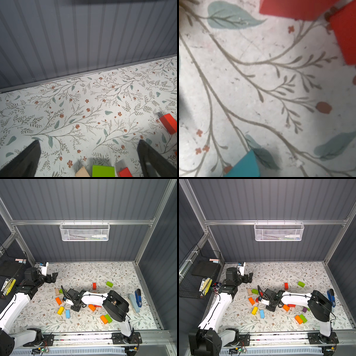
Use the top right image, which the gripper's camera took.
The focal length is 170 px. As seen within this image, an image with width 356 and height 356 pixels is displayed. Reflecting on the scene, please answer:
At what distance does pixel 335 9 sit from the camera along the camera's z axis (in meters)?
0.109

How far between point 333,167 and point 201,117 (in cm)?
8.7

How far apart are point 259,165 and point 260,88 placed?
44mm

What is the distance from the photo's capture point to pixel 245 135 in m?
0.102

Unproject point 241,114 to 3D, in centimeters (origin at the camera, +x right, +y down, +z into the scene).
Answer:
(-1.6, 1.4, 10.1)

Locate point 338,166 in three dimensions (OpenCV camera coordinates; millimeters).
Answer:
(43, 46, 115)

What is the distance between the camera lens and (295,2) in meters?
0.085

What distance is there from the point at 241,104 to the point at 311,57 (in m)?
0.048

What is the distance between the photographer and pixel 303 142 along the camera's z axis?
0.109m

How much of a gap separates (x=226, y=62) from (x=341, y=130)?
0.079m

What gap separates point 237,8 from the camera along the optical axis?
3.86 inches

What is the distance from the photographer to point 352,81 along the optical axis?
0.373ft

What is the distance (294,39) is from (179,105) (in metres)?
0.075

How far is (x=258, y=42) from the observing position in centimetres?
10.1

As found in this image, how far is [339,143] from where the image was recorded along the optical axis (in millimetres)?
114

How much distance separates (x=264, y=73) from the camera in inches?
4.04

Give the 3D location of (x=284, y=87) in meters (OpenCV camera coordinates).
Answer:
(0.009, 0.000, 0.105)
